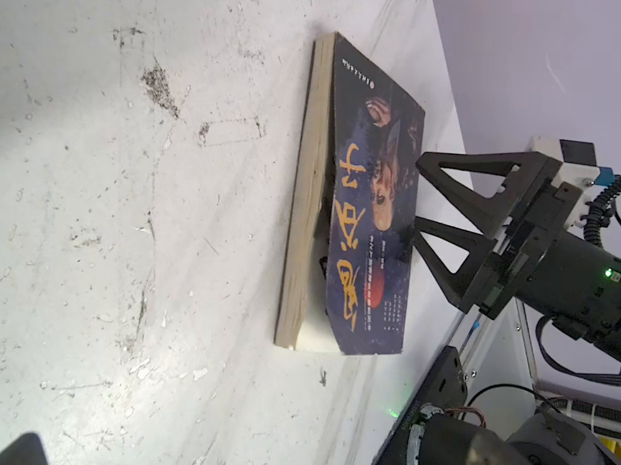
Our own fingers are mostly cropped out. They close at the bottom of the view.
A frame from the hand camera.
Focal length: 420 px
For the fingertips to be even with the dark illustrated book @ x=373, y=215, the arm must advance 23.4 cm.
The TCP must translate sideways to align with the dark illustrated book @ x=373, y=215, by 9.1 cm right.
